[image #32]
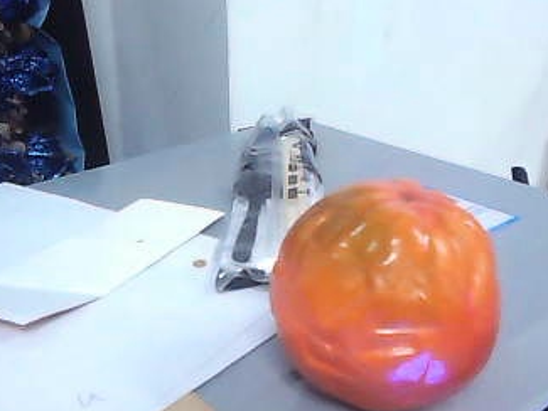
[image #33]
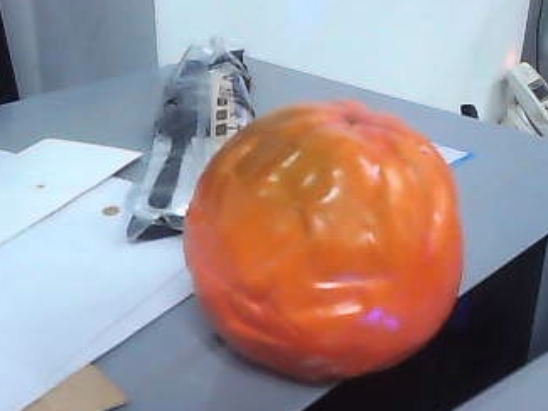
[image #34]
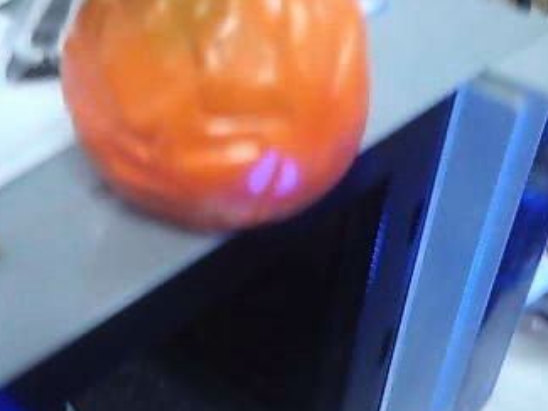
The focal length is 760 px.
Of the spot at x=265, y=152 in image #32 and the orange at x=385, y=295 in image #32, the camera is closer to the orange at x=385, y=295 in image #32.
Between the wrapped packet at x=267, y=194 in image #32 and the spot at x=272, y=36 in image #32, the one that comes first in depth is the wrapped packet at x=267, y=194 in image #32.
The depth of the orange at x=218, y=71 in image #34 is 6.4 in.
